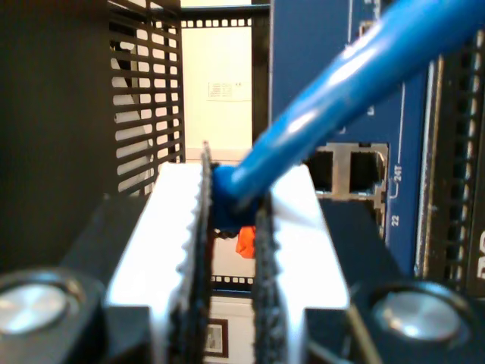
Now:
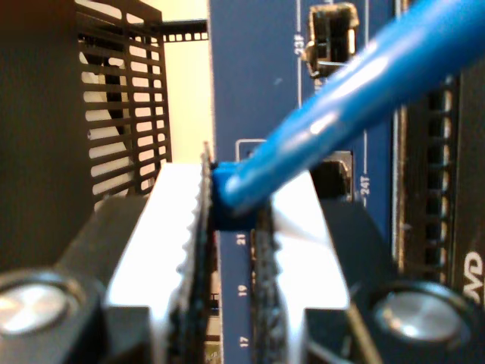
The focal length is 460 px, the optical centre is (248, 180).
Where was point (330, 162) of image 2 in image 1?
[369, 153]
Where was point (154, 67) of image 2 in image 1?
[171, 54]
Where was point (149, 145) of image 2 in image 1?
[165, 130]
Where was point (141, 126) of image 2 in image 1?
[159, 111]
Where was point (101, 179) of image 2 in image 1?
[125, 160]
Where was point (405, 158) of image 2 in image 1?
[434, 150]
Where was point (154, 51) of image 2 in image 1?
[172, 39]
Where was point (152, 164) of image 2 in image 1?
[166, 149]
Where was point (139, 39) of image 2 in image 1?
[159, 26]
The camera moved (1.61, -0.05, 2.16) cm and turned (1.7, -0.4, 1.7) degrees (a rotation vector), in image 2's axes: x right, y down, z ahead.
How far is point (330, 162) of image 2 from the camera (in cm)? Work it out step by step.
In image 1: (369, 153)
Lens distortion: small
With the camera's turn undone = (369, 153) rotated by (-1.7, 0.4, -1.7) degrees = (372, 163)
Disparity in x = 372 - 330 = 42 px
Pixels from centre = 372 - 248 = 124 px
Depth = (focal length * move right - pixels from centre * move ahead) / disparity = (460 * 1.61 - 124 * 2.16) / 42 = (740.6 - 267.84) / 42 = 472.76 / 42 = 11.3 cm
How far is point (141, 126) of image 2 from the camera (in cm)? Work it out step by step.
In image 1: (159, 111)
Lens distortion: small
With the camera's turn undone = (159, 111) rotated by (-1.7, 0.4, -1.7) degrees = (161, 128)
Disparity in x = 161 - 141 = 20 px
Pixels from centre = 161 - 248 = -87 px
Depth = (focal length * move right - pixels from centre * move ahead) / disparity = (460 * 1.61 - (-87) * 2.16) / 20 = (740.6 - (-187.92)) / 20 = 928.52 / 20 = 46.4 cm
